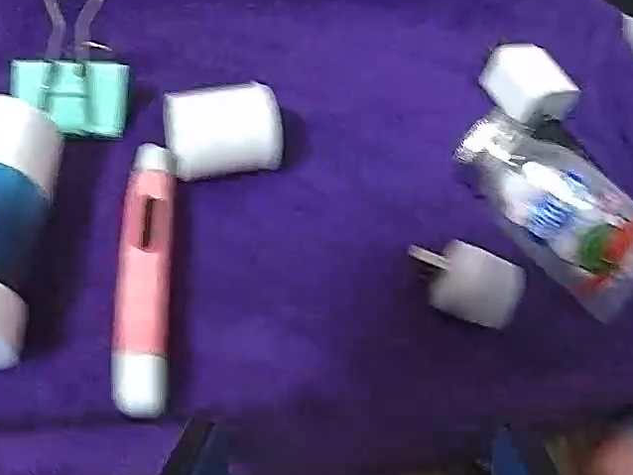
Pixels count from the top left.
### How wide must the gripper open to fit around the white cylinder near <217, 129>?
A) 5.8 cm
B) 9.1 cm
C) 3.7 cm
C

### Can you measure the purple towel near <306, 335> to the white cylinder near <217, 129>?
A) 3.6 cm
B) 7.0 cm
B

